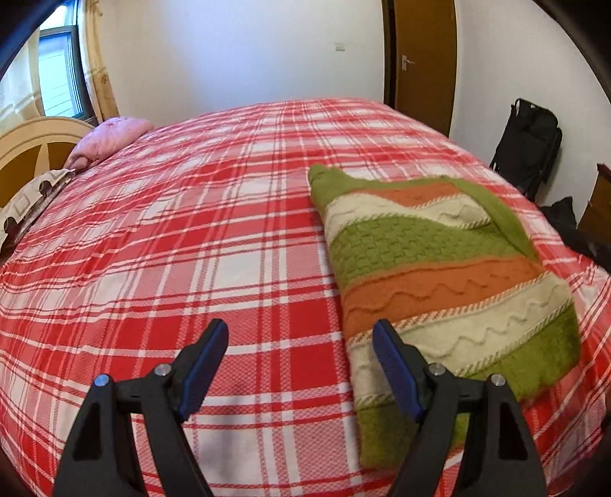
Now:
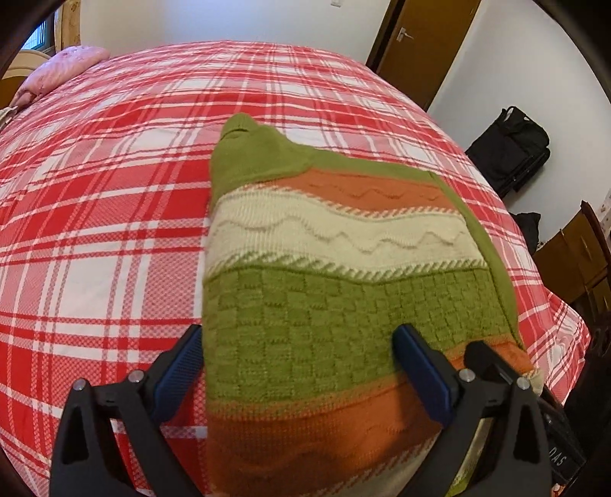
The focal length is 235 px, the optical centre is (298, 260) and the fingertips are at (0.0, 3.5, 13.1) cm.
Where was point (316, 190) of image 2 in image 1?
[373, 193]
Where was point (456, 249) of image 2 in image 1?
[462, 218]
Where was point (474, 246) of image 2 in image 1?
[478, 212]
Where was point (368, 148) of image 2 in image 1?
[403, 175]
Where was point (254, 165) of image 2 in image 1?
[337, 188]
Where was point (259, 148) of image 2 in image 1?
[336, 180]
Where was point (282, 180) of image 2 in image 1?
[354, 190]
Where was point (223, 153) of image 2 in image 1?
[317, 186]
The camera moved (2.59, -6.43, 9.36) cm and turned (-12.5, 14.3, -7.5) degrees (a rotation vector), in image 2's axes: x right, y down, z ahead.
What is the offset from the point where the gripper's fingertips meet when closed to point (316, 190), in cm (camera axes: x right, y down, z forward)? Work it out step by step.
Same point in image 1: (373, 193)
Lens distortion: too large to triangulate
Depth by eye ≈ 11.9 cm
Right of the camera = (x − centre x) × depth ÷ focal length = (316 − 298) × 11.9 ÷ 235 = 0.9 cm
Down from the camera = (y − centre y) × depth ÷ focal length = (190 − 260) × 11.9 ÷ 235 = -3.5 cm
Offset = (right, down, depth) − fingertips = (0.9, -3.5, 11.9) − (0.0, 3.5, 13.1) = (0.9, -7.0, -1.2) cm
Between the fingers? no
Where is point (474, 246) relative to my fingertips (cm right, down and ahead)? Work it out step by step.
Same point in image 1: (478, 212)
Lens distortion: too large to triangulate
Depth by eye ≈ 12.5 cm
Right of the camera ≈ 11.8 cm
Down from the camera ≈ -1.0 cm
Offset = (right, down, depth) − fingertips = (11.8, -1.0, 12.5) − (0.0, 3.5, 13.1) = (11.8, -4.5, -0.6) cm
Between the fingers? no
